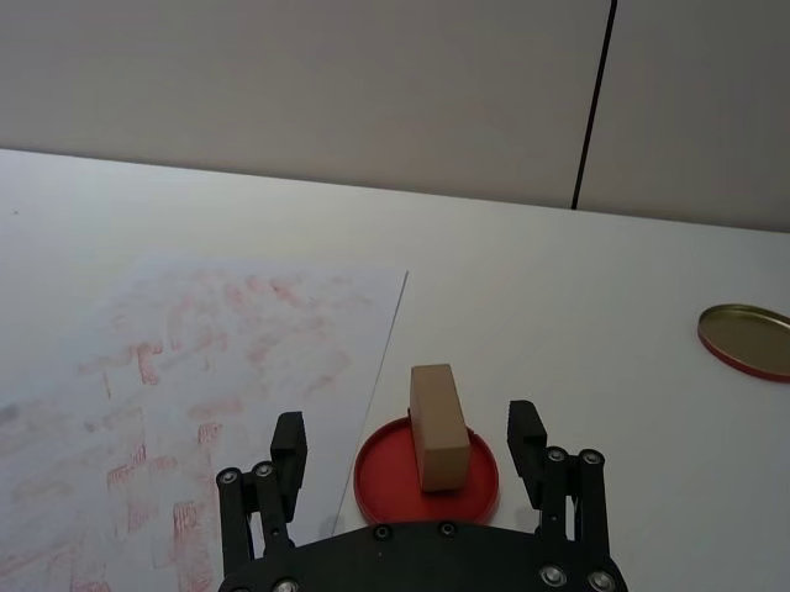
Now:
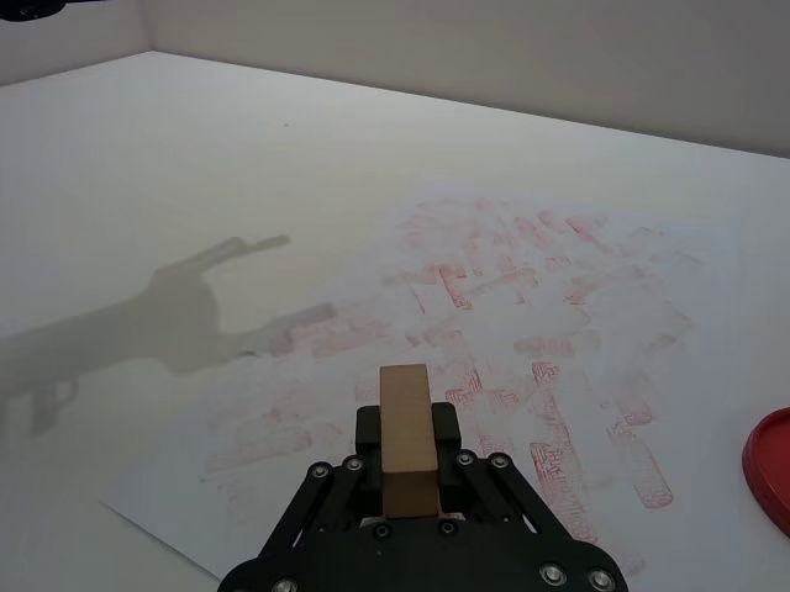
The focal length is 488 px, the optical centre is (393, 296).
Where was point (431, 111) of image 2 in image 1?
[174, 186]
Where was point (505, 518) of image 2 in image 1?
on the gripper
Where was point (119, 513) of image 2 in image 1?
out of view
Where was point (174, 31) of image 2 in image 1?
out of view
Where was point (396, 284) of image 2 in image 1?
[90, 371]
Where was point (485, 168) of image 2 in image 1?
[210, 239]
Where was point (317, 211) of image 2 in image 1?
[27, 307]
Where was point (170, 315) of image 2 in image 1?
out of view
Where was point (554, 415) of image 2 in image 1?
[206, 471]
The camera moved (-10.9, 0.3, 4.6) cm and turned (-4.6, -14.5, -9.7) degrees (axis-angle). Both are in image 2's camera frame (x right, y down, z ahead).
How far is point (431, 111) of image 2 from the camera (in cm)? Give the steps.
Match in image 1: (174, 186)
Lens distortion: small
Without the rotation = (174, 186) rotated by (4.6, 14.5, 9.7) degrees = (329, 130)
Disparity in x = 329 - 431 = -102 px
Pixels from centre = 329 - 393 = -64 px
Depth = (focal length * move right - pixels from centre * move ahead) / disparity = (488 * (-10.9) - (-64) * 4.6) / (-102) = (-5319.2 - (-294.4)) / (-102) = -5024.8 / (-102) = 49.3 cm
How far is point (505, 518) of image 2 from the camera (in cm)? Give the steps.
Match in image 1: it moves with the camera, so can't triangulate
Estimated depth ~ 12.2 cm
